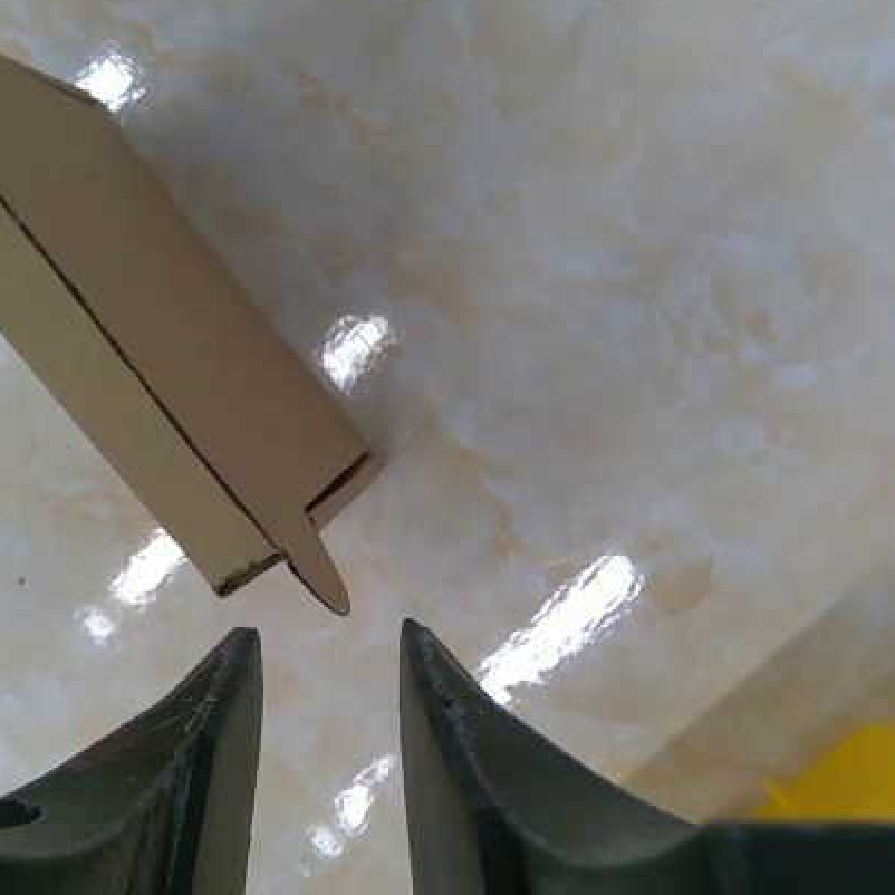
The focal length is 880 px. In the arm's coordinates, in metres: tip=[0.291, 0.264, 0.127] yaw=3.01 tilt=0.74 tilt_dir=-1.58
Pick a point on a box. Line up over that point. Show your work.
Box: at (7, 168)
Where the gripper would land: (374, 545)
Error right in the image ≈ -0.068 m
Error up in the image ≈ 0.086 m
Image right, in the arm's axes = (cos(yaw), sin(yaw)) = (cos(3.01), sin(3.01)) = (-0.991, 0.131)
Image up, in the arm's axes = (-sin(yaw), cos(yaw)) = (-0.131, -0.991)
Move = error right · image right + error up · image up = -0.068 · (-0.991, 0.131) + 0.086 · (-0.131, -0.991) = (0.056, -0.094) m
New position = tip + move = (0.291, 0.264) + (0.056, -0.094) = (0.347, 0.170) m
Distance to move = √(0.056² + (-0.094)²) = 0.109 m
Lined up before moving (within 0.02 m)? 0.109 ≥ 0.02, so no
